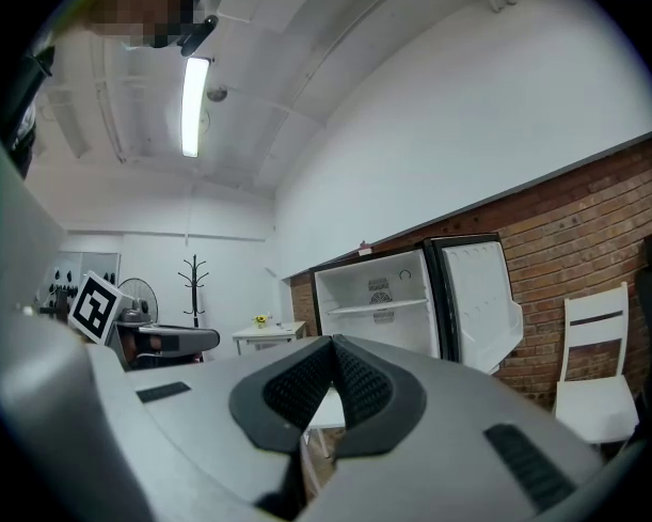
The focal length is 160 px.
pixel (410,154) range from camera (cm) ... 86.8
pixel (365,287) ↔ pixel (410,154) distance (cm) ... 92.1
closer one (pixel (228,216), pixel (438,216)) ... pixel (438,216)
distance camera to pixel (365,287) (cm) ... 70.7
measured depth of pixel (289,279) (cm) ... 271.5
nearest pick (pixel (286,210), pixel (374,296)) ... pixel (374,296)
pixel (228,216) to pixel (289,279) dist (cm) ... 149.6
